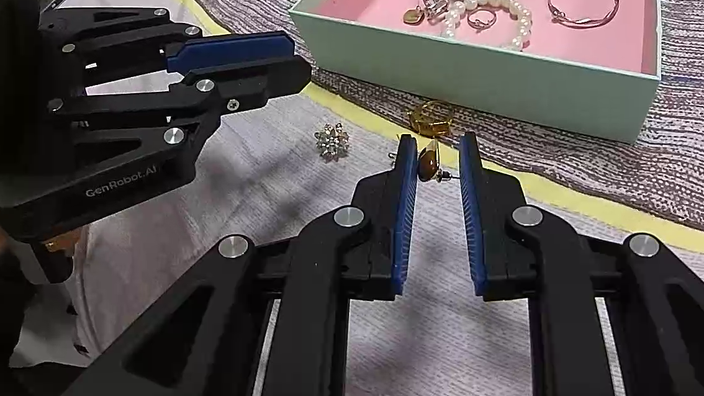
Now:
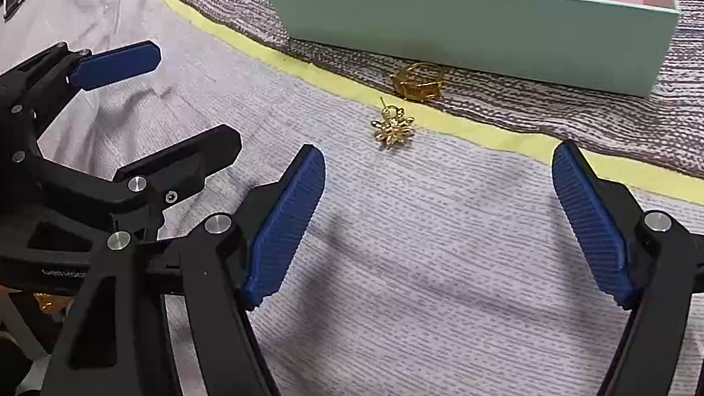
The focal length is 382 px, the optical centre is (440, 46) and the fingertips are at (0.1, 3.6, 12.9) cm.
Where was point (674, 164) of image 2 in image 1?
[648, 206]
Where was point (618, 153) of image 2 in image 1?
[598, 193]
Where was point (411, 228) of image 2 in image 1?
[418, 247]
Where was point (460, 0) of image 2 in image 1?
[469, 57]
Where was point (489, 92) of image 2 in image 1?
[492, 131]
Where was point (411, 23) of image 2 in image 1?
[427, 70]
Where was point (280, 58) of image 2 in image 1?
[311, 88]
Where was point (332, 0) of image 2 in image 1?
[358, 44]
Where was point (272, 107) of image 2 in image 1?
[303, 134]
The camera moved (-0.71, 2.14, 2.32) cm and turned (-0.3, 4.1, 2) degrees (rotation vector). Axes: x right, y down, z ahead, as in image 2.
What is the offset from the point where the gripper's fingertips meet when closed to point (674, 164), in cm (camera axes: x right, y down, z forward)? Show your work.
In image 1: (648, 206)
Lens distortion: large, but it has little effect on this depth
Without the rotation = (648, 206) rotated by (0.3, -4.1, -2) degrees = (619, 191)
Shift in x = 619 - 674 = -55 px
Pixels from centre = 619 - 440 = 179 px
Depth = (focal length * move right - pixels from centre * move ahead) / shift = (382 * (-0.71) - 179 * 2.32) / (-55) = (-271.22 - 415.28) / (-55) = -686.5 / (-55) = 12.5 cm
Right of the camera ~ 9.2 cm
Down from the camera ~ 4.7 cm
Offset = (right, down, depth) - fingertips = (9.2, 4.7, 12.5) - (0.1, 3.6, 12.9) = (9.1, 1.1, -0.4) cm
Between the fingers? no
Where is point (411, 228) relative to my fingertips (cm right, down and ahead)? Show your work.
In image 1: (418, 247)
Lens distortion: too large to triangulate
Depth ~ 12.6 cm
Right of the camera ~ -1.1 cm
Down from the camera ~ 6.6 cm
Offset = (right, down, depth) - fingertips = (-1.1, 6.6, 12.6) - (0.1, 3.6, 12.9) = (-1.2, 3.0, -0.3) cm
Between the fingers? no
